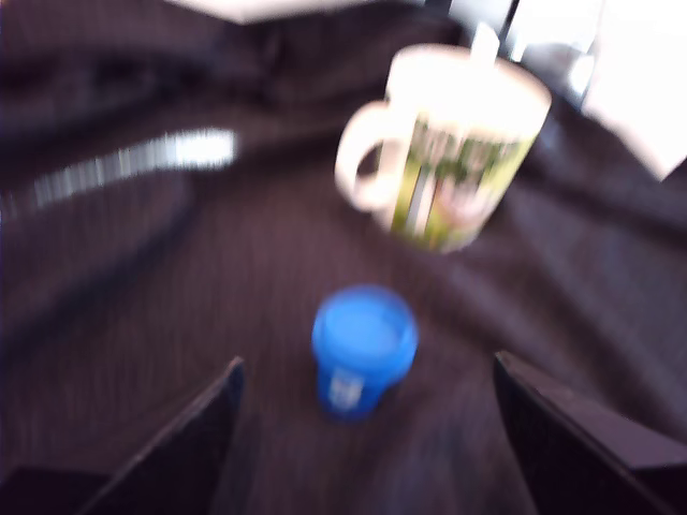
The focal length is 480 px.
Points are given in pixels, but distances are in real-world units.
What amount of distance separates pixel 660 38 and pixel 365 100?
0.730 ft

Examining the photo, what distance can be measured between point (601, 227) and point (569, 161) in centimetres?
5.5

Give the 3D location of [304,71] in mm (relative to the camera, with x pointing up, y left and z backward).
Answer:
(135, 31, -356)

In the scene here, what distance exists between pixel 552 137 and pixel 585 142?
2.4 cm

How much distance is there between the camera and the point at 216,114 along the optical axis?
317 mm

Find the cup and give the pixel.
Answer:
(457, 149)

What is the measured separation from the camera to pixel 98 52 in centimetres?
30.7

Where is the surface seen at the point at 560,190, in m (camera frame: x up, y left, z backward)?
(0.044, -0.142, -0.326)

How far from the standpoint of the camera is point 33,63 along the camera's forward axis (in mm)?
290

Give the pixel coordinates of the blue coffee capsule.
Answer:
(363, 349)

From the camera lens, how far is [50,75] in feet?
0.949

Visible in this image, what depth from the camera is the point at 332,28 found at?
366 mm

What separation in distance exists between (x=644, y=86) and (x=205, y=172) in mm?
330

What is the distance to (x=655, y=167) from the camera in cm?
34.7

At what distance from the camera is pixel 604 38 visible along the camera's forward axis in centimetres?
35.9

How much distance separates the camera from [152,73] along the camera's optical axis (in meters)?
0.324
